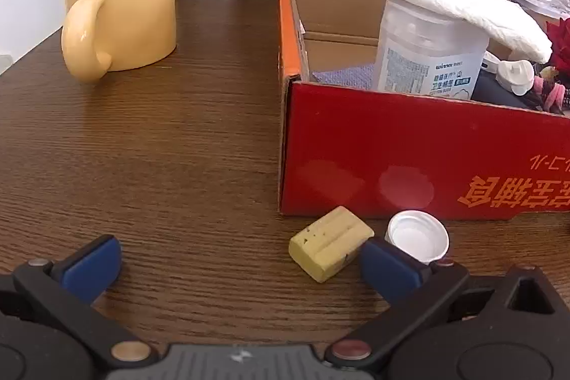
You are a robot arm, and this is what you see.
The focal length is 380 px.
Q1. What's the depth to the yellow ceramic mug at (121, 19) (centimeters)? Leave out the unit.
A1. 26.9

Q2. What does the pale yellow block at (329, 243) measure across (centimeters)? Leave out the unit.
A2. 2.3

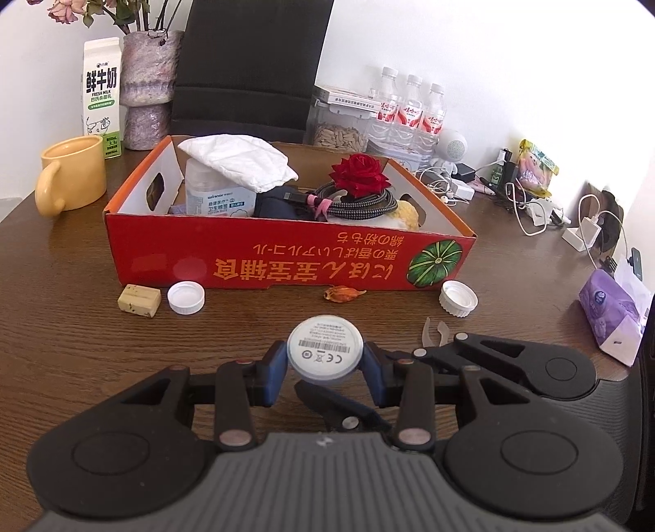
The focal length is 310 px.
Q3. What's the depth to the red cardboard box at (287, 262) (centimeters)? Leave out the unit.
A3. 24.4

